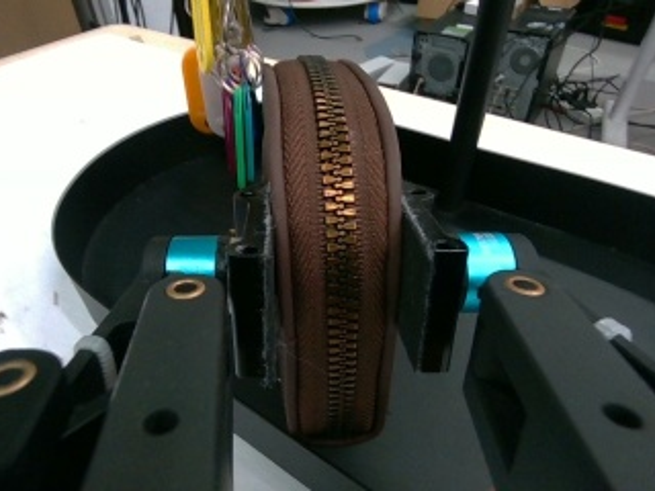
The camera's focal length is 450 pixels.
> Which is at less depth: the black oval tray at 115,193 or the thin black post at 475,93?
For the black oval tray at 115,193 versus the thin black post at 475,93, closer to the camera is the thin black post.
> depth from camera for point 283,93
Measured from the camera, point 283,93 is 103 millimetres away.
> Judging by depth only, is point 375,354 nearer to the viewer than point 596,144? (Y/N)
Y
